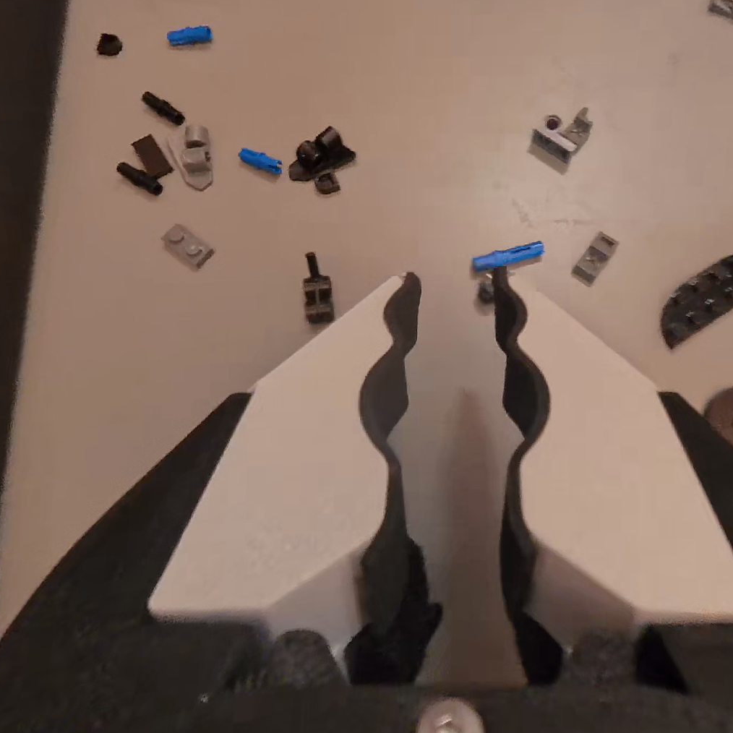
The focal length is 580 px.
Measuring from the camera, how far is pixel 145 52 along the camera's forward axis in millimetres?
230

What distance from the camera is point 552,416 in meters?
0.086

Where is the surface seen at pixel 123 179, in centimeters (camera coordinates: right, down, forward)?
(-8.1, -6.6, 21.6)

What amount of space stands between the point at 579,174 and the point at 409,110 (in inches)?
2.62

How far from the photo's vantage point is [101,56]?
23.2cm

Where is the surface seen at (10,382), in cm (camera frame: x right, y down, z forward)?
(-10.5, 0.4, 19.9)

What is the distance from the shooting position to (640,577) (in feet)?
0.209

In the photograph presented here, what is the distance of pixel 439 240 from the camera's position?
19.5 centimetres

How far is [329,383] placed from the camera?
0.097m

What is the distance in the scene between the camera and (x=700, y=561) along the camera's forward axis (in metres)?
0.064

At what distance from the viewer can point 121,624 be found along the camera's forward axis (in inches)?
2.67

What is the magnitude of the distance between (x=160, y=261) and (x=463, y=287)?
102 mm

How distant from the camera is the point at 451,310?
0.616 feet

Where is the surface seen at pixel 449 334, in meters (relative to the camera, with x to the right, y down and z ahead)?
(0.029, -0.011, 0.186)
